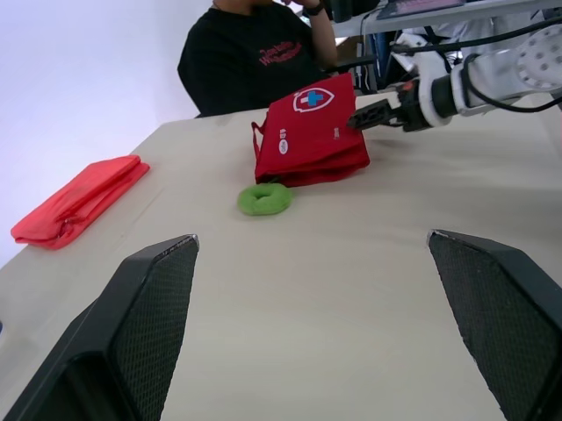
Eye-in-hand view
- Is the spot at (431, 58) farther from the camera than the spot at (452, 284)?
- yes
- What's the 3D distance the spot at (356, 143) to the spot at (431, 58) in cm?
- 13.0 centimetres
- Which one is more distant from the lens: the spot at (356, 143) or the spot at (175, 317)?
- the spot at (356, 143)
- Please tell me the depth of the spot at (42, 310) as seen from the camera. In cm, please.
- 41.6 centimetres
